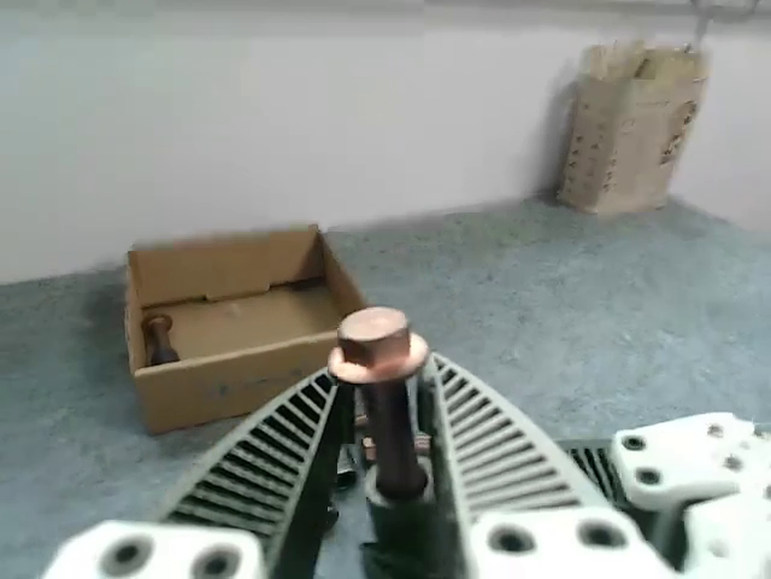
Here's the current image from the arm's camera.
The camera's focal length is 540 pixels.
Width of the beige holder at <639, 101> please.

13.7 cm

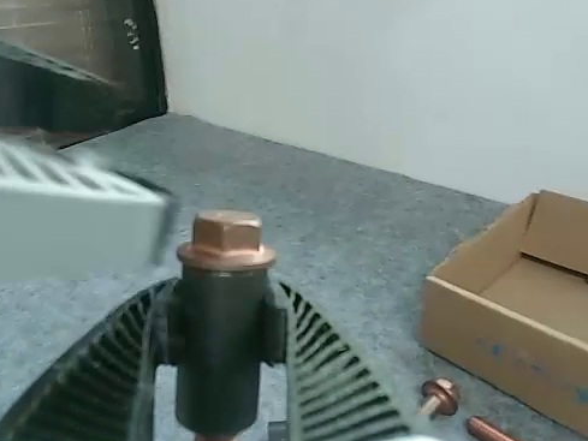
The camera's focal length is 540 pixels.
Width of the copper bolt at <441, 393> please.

1.7 cm

